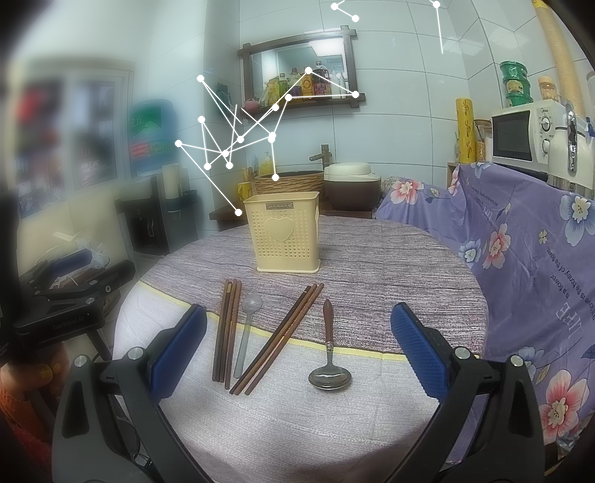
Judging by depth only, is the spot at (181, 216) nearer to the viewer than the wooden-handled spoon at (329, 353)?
No
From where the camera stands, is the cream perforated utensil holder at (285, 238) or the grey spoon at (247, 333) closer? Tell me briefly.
The grey spoon.
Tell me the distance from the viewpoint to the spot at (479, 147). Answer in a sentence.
The spot at (479, 147) sits about 32.0 in away.
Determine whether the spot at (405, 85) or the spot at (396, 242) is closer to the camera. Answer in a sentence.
The closer one is the spot at (396, 242).
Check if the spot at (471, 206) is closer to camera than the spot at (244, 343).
No
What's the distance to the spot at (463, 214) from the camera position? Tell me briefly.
Roughly 31.1 in from the viewpoint.
